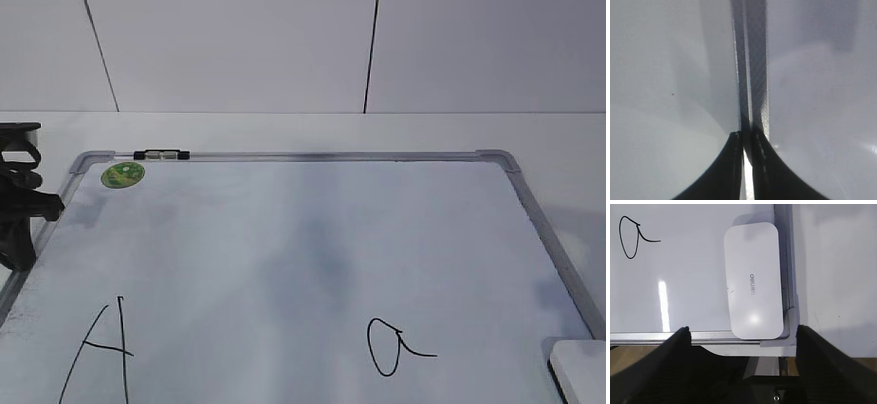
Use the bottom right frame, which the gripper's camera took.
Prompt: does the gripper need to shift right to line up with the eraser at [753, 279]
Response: yes

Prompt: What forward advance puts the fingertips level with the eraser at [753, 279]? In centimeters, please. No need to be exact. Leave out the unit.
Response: 11

